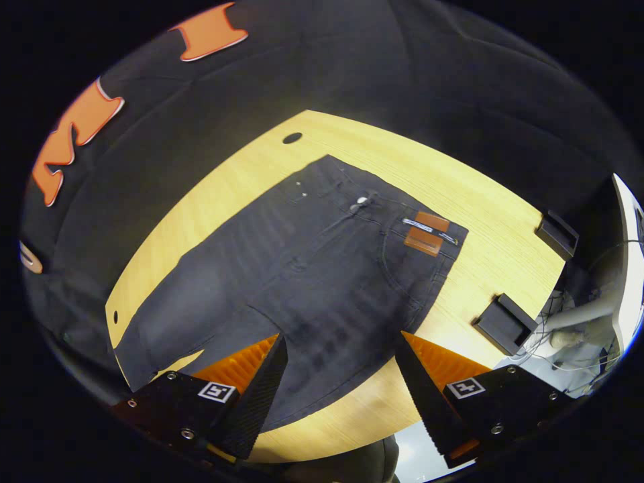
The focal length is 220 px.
### Assess if the point at [202, 352] is at a larger distance from the camera than the point at [407, 136].
no

### Estimate the real-world distance between the point at [159, 300] and the point at [325, 293]. In mm, please. Reply in plain English.
The distance is about 326 millimeters.

### I'm trying to figure out if the point at [320, 217] or the point at [325, 293] is closer to the camera. Which? Reply in plain English.
That would be the point at [325, 293].

### How far from the camera would you say the point at [418, 219] is in mm? Reply in plain English.
The point at [418, 219] sits about 264 millimeters away.

### How far back from the lens is the point at [217, 231] in mm? Reply in plain English.
368 millimeters, roughly.

### Using depth, how far is the point at [418, 219] from the point at [217, 231] in mm? Reply in plain English.
Best guess: 340 millimeters.

### the depth at the point at [159, 300] in mm? Reply in plain English.
That's 308 millimeters.

